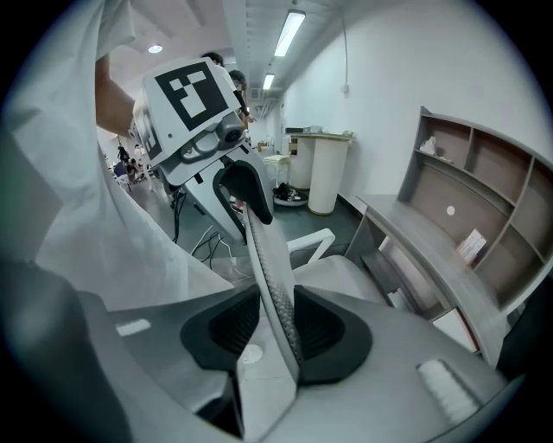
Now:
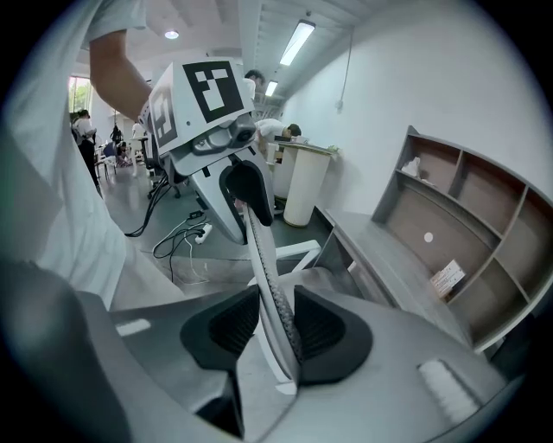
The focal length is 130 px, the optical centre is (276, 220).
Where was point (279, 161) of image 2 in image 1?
[294, 153]
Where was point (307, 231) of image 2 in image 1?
[332, 218]
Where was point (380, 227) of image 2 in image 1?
[406, 206]
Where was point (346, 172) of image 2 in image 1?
[363, 156]
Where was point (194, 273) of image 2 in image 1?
[236, 271]
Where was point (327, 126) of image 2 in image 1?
[336, 112]
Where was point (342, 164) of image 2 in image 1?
[359, 148]
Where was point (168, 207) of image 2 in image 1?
[194, 213]
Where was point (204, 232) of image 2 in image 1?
hidden
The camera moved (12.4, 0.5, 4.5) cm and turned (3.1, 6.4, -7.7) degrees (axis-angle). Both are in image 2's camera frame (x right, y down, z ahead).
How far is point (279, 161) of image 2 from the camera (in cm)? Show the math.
In image 1: (294, 153)
Lens distortion: too large to triangulate
Depth by eye: about 160.4 cm
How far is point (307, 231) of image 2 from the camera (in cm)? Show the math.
In image 1: (332, 218)
Lens distortion: small
Corrected for the turn = (332, 218) rotated by (-3.1, -6.4, 7.7) degrees = (315, 231)
Disparity in x = 315 - 307 = 8 px, too small to triangulate
Depth by eye: about 126.6 cm
